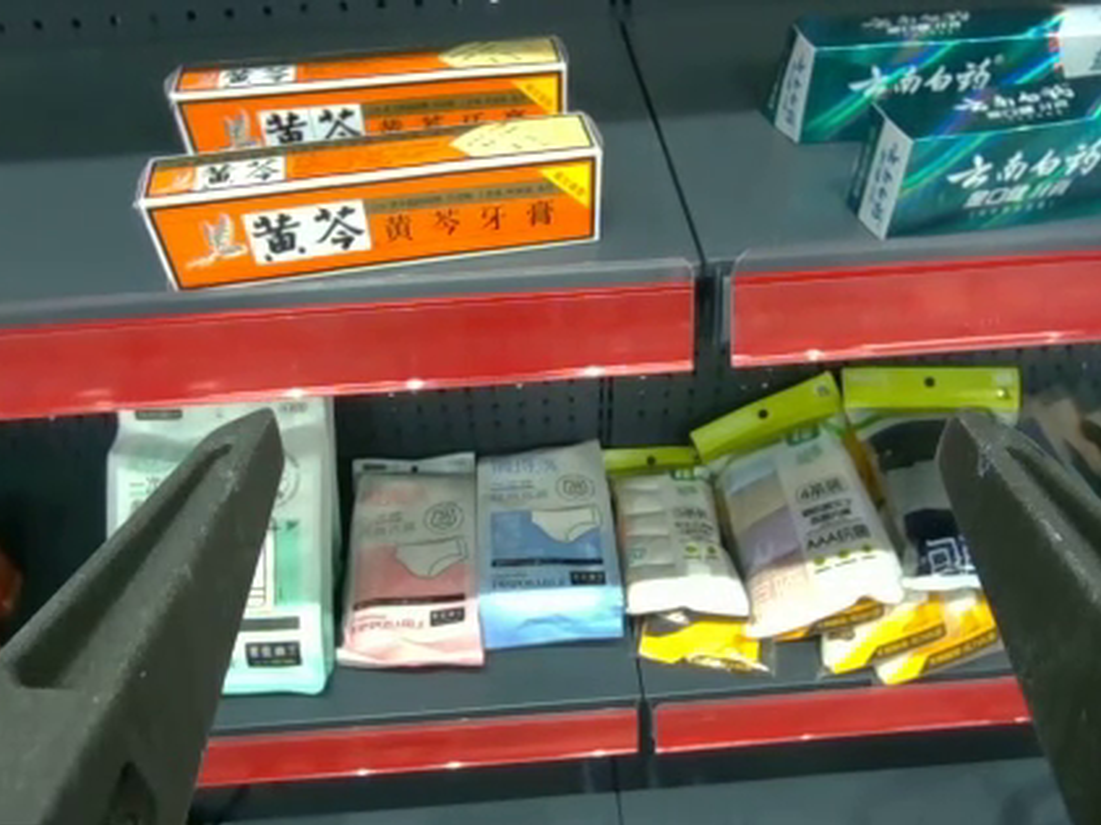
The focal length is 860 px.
So how far away from us is the orange boxes @ (374, 204) in this picture? -> roughly 35.0 cm
Estimate the actual length of the orange boxes @ (374, 204). -> roughly 18.1 cm
Does the orange boxes @ (374, 204) have a width larger than 2.4 cm? -> yes
How far would I have to move to get from the orange boxes @ (374, 204) to the green boxes @ (1013, 103) in a straight line? -> roughly 27.2 cm
